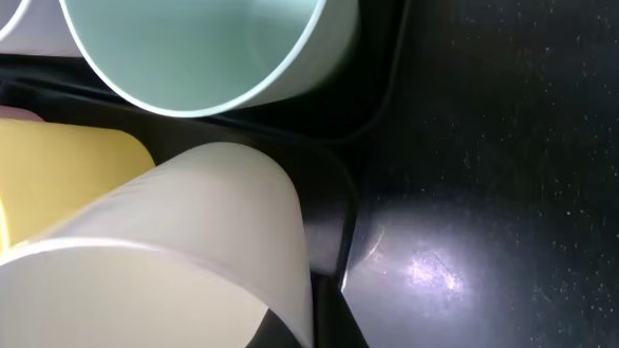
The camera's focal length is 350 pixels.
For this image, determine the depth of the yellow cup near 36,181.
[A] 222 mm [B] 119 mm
[B]
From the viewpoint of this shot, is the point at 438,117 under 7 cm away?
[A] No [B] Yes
[A]
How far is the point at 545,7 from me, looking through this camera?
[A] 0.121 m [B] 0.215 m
[A]
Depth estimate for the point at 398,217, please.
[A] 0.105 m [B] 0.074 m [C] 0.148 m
[C]
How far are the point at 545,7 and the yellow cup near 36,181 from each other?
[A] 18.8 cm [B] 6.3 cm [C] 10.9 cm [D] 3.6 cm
[A]
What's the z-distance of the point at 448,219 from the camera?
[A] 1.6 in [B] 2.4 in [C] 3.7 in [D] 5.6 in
[D]
